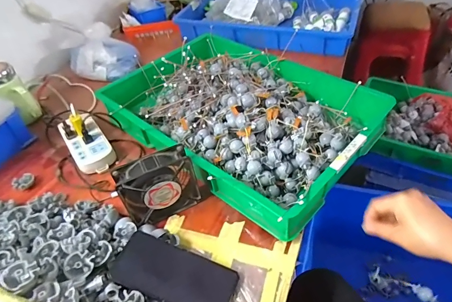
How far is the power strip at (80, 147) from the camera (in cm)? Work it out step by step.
Opposite edges: (67, 118), (99, 172)
Actual size ≈ 13.9 cm
Apparent size = √((99 − 67)² + (172 − 118)²) = 63 px
Focal length ≈ 320 px
Depth = focal length × actual size ÷ apparent size = 320 × 13.9 ÷ 63 = 70.6 cm
